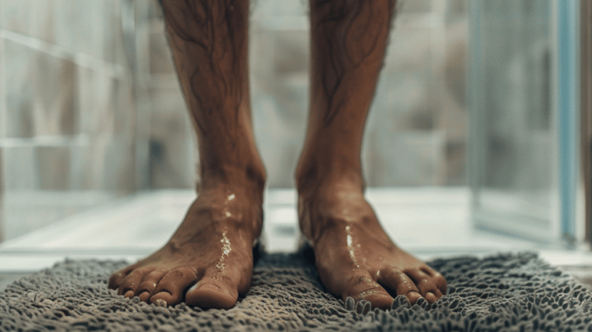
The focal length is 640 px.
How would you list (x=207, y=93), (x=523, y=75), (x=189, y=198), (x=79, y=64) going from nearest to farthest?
(x=207, y=93)
(x=523, y=75)
(x=79, y=64)
(x=189, y=198)

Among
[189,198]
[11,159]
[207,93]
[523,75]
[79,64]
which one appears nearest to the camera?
[207,93]

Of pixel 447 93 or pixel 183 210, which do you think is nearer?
pixel 183 210

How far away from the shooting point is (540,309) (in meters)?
0.72

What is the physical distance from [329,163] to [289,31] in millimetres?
1841

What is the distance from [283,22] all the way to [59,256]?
5.68 feet

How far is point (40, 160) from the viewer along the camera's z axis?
61.5 inches

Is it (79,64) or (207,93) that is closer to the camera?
(207,93)

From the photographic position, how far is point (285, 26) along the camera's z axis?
272 cm

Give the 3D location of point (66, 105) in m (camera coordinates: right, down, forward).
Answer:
(-0.64, -0.17, 1.78)

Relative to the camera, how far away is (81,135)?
1.91 metres

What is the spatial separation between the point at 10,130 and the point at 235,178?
68 cm

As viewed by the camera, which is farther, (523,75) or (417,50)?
(417,50)

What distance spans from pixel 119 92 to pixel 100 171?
1.32ft

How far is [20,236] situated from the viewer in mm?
1416

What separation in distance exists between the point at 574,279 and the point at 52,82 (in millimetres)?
1340

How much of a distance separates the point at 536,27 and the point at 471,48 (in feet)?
1.42

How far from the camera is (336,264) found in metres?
0.84

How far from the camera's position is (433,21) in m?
2.77

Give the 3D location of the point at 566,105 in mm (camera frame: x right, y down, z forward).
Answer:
(547, -122, 1318)

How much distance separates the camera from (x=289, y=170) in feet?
8.78

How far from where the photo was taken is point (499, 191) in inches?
69.0

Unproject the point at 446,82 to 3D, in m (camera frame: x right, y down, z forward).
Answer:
(0.64, -0.35, 2.76)
